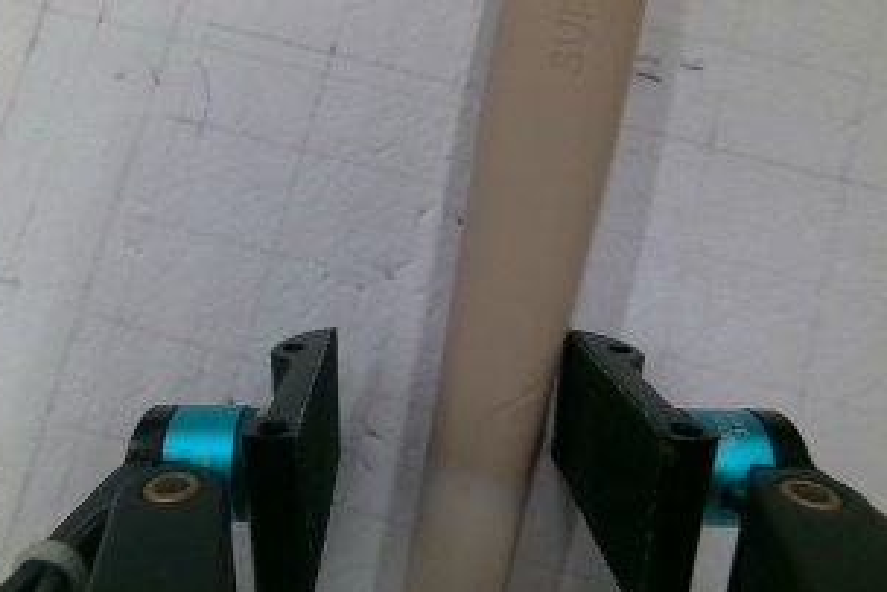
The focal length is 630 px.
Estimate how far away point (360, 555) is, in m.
0.106
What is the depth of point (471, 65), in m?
0.116
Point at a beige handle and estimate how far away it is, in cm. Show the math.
Location: (567, 39)
Edge pixels: (447, 336), (555, 357)
Apparent size = √((555 − 447)² + (357 − 336)²) = 110 px
Real size ≈ 1.6 cm
Distance from the camera = focal length × real size / apparent size = 630 × 1.6 / 110 = 9.2 cm
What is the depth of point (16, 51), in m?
0.119
